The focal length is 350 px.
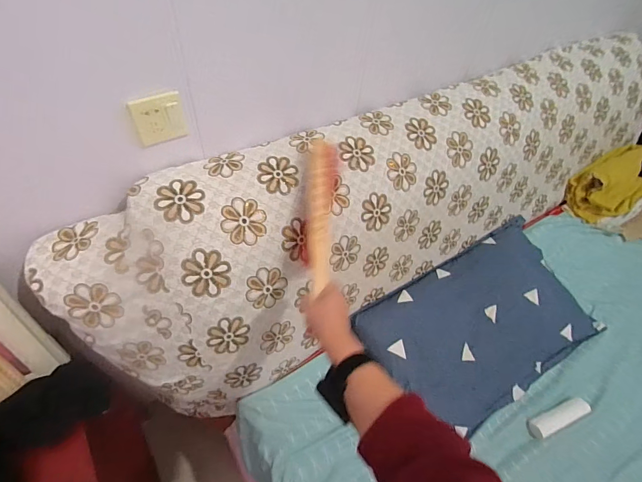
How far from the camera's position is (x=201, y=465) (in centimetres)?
150.7

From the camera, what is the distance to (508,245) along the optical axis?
1196 millimetres

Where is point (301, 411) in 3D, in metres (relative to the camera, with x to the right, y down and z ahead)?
(-0.049, 0.411, 0.866)

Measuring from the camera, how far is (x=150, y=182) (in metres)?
0.652

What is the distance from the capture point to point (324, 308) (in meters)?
0.546

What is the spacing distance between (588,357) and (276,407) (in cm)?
92.2

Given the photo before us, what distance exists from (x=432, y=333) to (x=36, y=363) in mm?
917

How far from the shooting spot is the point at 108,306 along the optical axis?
0.626 metres

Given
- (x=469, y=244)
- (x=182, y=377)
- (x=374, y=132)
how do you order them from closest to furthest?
1. (x=182, y=377)
2. (x=374, y=132)
3. (x=469, y=244)

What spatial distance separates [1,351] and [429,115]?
1.061 meters

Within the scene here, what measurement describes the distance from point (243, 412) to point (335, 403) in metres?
0.439

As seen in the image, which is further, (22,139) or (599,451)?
(599,451)

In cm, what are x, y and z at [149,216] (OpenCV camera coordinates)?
(-30.5, -4.4, 62.7)

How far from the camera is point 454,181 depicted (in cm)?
93.1

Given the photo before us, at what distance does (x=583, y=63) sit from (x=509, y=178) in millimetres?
585

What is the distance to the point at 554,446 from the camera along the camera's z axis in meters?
0.947

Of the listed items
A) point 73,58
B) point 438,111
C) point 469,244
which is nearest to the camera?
point 73,58

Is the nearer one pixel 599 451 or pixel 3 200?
pixel 3 200

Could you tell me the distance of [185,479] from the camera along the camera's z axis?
124.2 cm

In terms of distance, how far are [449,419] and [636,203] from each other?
1.196 metres

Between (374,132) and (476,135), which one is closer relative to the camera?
(374,132)

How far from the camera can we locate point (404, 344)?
943 millimetres

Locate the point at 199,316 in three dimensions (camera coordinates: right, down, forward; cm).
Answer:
(-22.7, 14.1, 66.3)
